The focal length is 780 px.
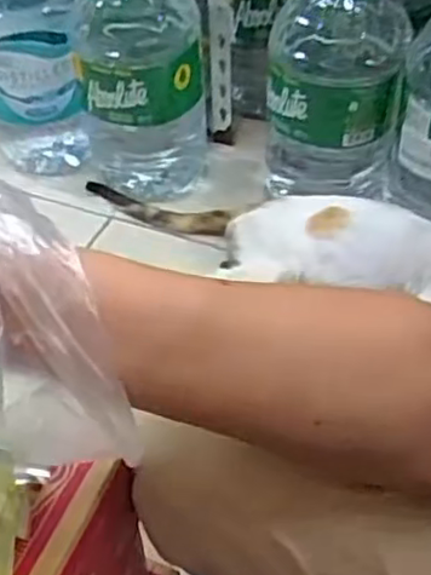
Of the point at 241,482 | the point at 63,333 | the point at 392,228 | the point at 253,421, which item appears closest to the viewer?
the point at 63,333

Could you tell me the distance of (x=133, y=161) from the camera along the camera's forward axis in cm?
117.3

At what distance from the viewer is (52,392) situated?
1.016 ft

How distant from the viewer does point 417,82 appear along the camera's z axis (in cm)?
94.9

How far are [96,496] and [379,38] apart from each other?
2.725ft

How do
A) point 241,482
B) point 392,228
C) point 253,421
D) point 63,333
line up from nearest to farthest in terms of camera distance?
point 63,333
point 253,421
point 241,482
point 392,228

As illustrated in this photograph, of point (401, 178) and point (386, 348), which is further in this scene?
point (401, 178)

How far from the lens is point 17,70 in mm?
1082

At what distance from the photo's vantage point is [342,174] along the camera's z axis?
1.010 metres

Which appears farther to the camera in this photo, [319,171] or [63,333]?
[319,171]

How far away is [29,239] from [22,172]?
951 millimetres

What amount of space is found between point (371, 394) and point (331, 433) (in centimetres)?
2.6

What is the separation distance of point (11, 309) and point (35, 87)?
0.874 m

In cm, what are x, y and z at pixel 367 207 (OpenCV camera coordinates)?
(18.4, -9.4, 97.9)

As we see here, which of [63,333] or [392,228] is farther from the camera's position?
[392,228]

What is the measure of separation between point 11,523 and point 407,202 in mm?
774

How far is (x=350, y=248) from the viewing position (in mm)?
951

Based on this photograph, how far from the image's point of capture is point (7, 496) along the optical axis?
1.185 feet

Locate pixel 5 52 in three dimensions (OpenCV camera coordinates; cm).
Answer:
(-28.0, -30.8, 106.2)

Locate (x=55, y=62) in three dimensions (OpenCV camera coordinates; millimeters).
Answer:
(-216, -298, 1076)

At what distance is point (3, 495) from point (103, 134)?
2.919 ft

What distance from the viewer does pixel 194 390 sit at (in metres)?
0.335

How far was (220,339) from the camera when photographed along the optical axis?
335 mm
